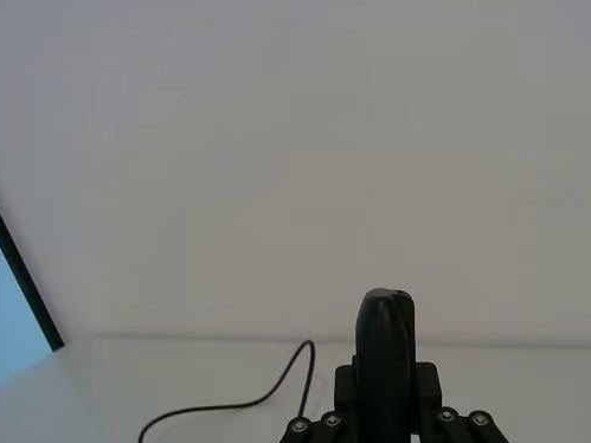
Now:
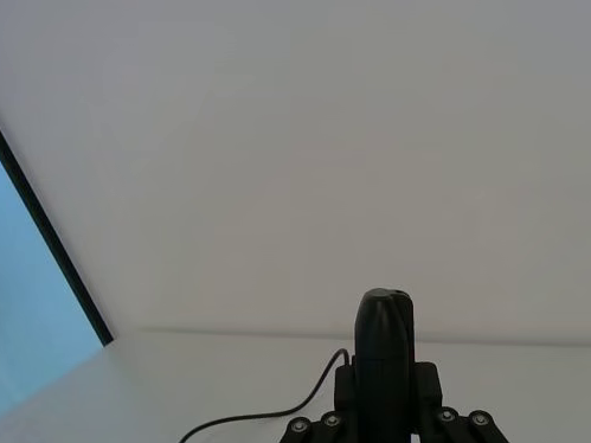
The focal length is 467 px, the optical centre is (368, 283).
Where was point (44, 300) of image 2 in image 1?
out of view
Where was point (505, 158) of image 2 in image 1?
[458, 164]
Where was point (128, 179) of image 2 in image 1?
[91, 179]
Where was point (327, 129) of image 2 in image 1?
[294, 134]
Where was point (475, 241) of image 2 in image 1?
[431, 242]
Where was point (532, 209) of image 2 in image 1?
[483, 212]
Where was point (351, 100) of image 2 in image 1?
[317, 107]
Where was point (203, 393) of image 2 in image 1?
[164, 390]
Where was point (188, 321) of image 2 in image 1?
[147, 324]
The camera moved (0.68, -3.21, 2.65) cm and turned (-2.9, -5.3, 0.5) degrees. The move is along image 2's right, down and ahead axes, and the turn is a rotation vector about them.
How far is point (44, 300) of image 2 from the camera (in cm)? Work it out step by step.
Same point in image 1: out of view, so can't triangulate
Depth by eye ≈ 94.2 cm
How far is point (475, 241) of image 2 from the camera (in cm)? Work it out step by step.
Same point in image 1: (431, 242)
Lens distortion: small
With the camera's turn undone = (431, 242) rotated by (2.9, 5.3, -0.5) degrees = (476, 216)
Shift in y = 216 - 241 = -25 px
Pixels from centre = 216 - 283 = -67 px
Depth = (focal length * move down - pixels from centre * move ahead) / shift = (467 * (-3.21) - (-67) * 2.65) / (-25) = (-1499.07 - (-177.55)) / (-25) = -1321.52 / (-25) = 52.9 cm
